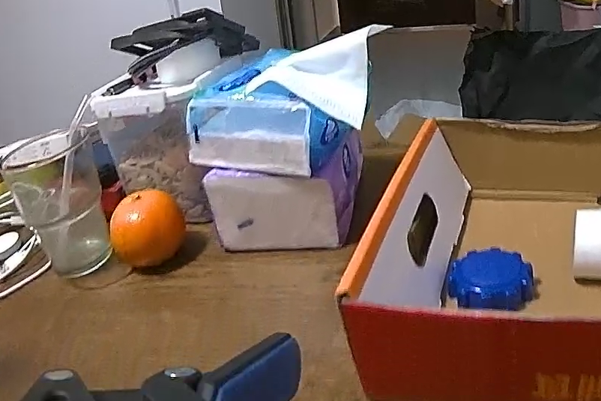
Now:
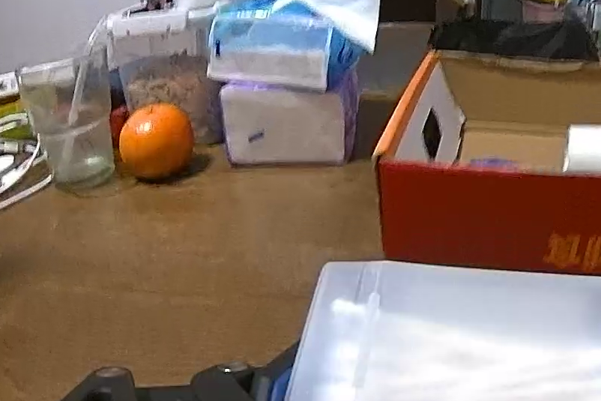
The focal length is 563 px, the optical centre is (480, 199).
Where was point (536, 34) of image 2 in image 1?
[569, 43]
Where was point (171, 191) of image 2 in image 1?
[164, 283]
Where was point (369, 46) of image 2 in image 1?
[357, 118]
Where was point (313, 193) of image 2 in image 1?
[303, 289]
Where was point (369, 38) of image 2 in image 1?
[358, 108]
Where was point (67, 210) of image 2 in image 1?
[64, 303]
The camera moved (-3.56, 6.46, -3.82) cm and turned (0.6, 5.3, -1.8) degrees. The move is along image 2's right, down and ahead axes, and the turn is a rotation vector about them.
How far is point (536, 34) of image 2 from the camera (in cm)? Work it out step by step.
Same point in image 1: (569, 43)
Lens distortion: too large to triangulate
Depth ≈ 154.3 cm
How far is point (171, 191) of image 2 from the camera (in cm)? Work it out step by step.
Same point in image 1: (164, 283)
Lens distortion: too large to triangulate
Depth ≈ 38.1 cm
